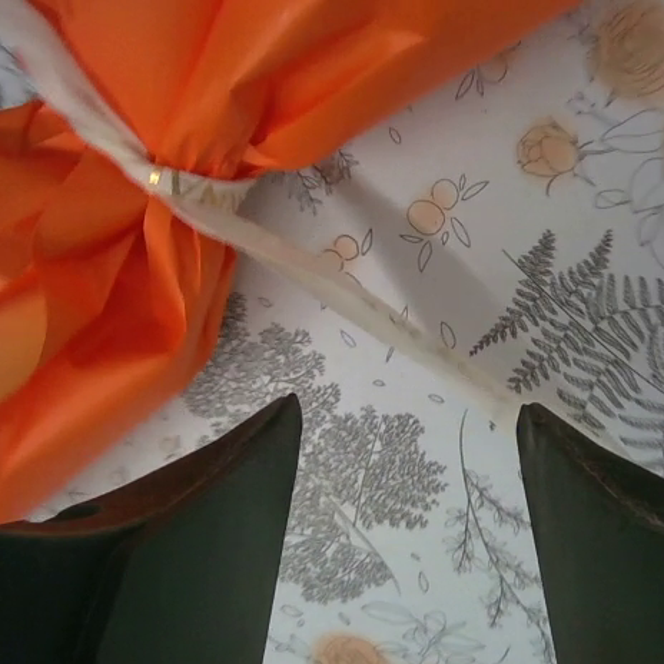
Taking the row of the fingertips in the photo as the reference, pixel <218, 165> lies above it.
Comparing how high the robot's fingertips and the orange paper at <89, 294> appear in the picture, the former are lower.
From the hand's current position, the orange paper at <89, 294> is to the left.
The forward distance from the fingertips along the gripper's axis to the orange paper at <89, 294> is 23 millimetres.
